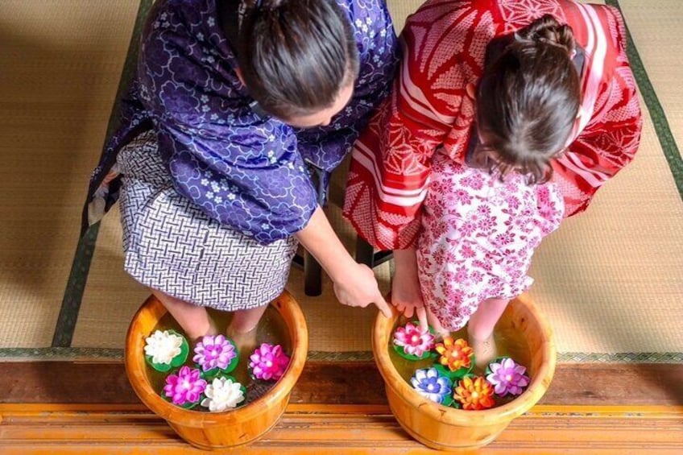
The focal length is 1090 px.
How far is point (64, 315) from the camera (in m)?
2.728
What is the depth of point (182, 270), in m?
2.286
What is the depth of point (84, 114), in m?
3.137
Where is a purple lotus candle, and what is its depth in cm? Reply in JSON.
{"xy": [507, 377], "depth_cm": 248.6}
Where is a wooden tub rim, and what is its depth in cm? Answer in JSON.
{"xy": [206, 415], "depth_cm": 230.2}
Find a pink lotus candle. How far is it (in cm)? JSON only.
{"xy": [214, 353], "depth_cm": 253.5}
